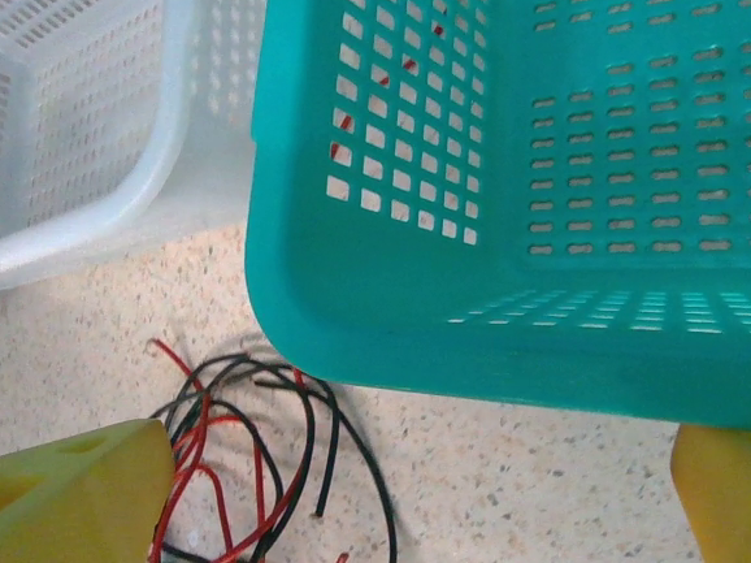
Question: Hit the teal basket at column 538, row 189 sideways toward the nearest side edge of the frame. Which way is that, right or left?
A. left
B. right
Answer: B

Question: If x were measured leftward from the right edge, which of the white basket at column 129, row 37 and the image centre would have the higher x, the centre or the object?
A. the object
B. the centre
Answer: A

